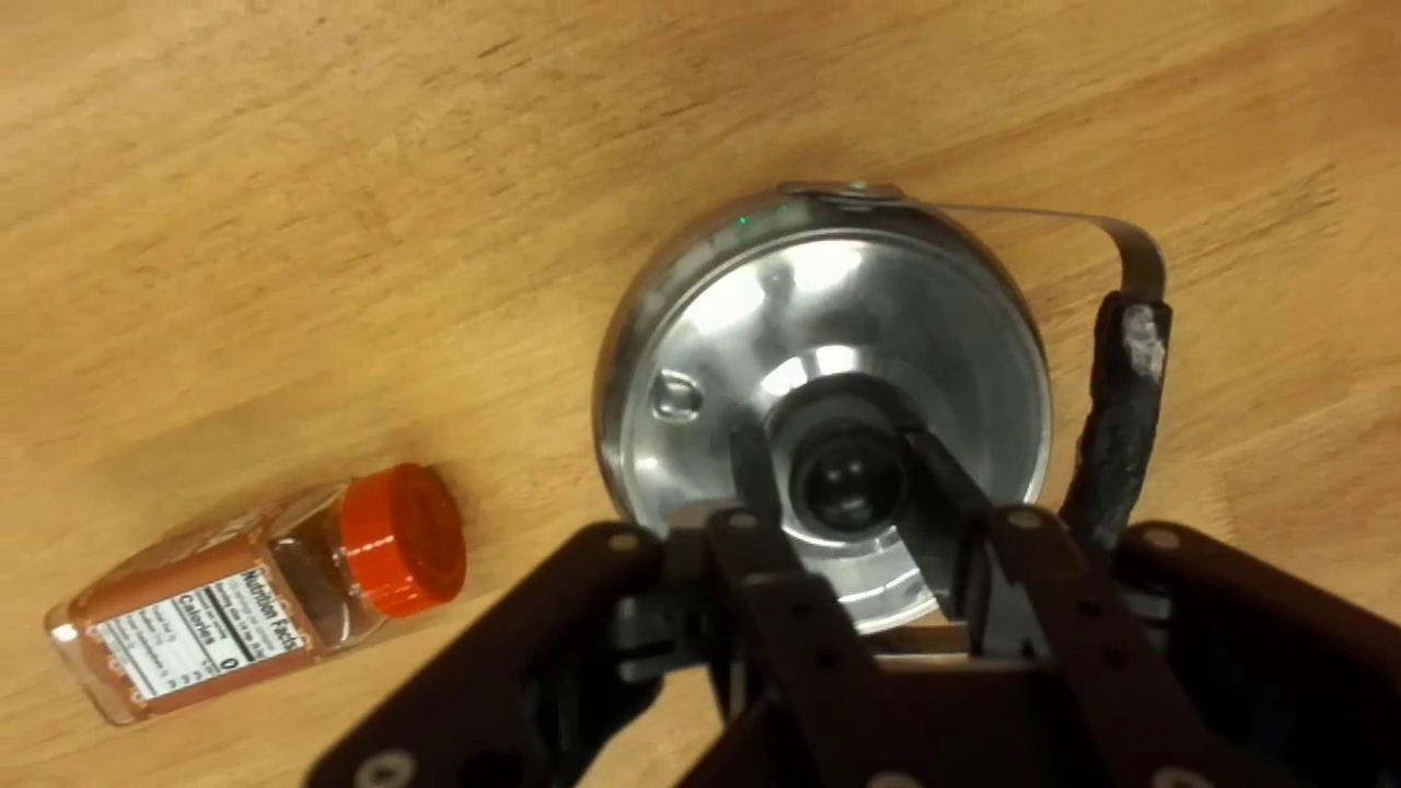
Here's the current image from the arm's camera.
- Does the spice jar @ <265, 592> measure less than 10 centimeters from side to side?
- Yep.
